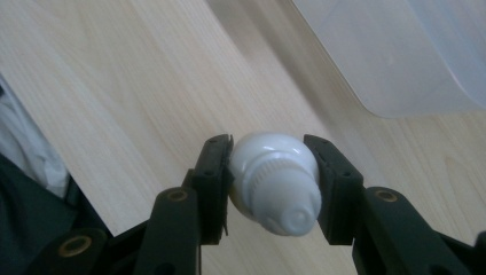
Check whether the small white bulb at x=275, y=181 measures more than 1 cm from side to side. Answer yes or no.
Yes

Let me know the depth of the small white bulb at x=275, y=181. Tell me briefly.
The camera sees the small white bulb at x=275, y=181 at a depth of 0.07 m.

